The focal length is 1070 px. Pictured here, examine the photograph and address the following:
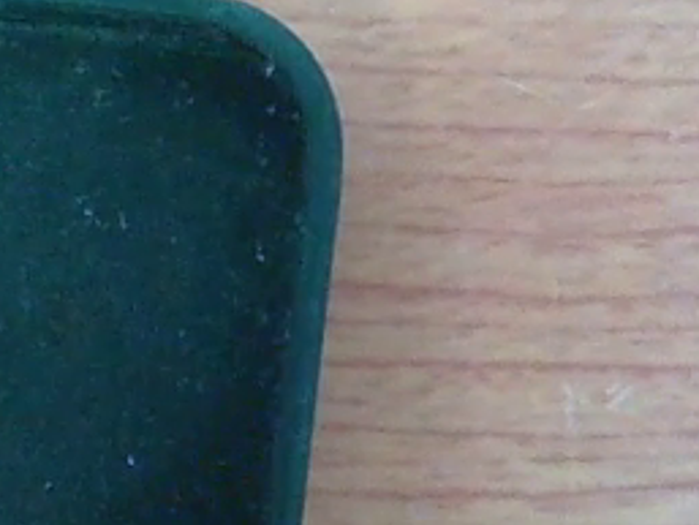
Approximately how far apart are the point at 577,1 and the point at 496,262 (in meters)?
0.025

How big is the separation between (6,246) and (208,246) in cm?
1.9

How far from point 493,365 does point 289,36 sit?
3.6cm

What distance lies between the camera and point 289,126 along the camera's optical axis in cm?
10.0

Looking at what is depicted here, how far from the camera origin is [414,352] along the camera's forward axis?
102 mm

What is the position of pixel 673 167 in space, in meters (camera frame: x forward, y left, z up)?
(0.104, -0.029, 0.008)

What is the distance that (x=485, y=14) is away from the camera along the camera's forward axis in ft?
0.339

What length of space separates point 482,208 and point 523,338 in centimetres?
1.3

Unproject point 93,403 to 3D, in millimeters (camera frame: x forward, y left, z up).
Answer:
(98, 24, -13)

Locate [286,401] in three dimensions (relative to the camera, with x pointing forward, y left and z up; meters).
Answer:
(0.099, 0.006, -0.013)

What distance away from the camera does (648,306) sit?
0.104 m

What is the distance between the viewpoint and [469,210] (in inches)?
4.05

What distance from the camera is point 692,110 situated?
0.104 metres

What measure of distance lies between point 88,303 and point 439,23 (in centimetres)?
4.2

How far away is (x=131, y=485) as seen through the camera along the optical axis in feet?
0.322

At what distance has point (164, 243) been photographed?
0.099 m

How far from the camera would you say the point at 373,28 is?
0.103 meters
